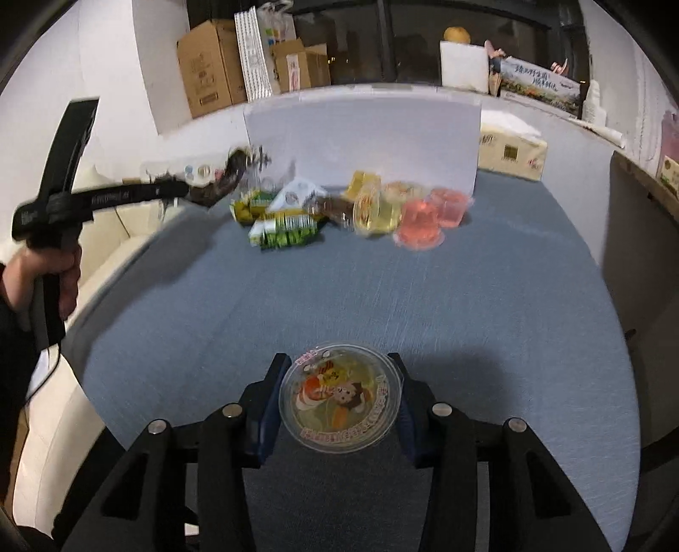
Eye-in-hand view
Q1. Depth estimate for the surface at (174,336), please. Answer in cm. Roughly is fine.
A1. 18 cm.

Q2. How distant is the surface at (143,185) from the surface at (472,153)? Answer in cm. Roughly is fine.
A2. 33 cm.

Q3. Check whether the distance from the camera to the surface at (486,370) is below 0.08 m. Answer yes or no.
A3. No.

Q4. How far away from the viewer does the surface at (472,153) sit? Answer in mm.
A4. 237 mm.

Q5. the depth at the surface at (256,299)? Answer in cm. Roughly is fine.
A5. 20 cm.

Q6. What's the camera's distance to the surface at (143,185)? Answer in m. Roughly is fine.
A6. 0.16 m.

